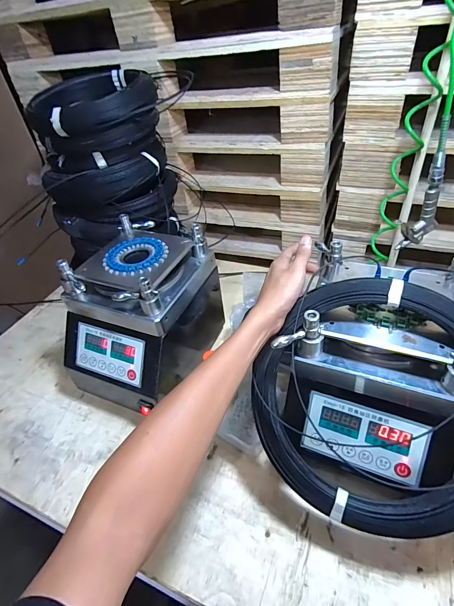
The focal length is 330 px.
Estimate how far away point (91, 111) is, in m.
0.762
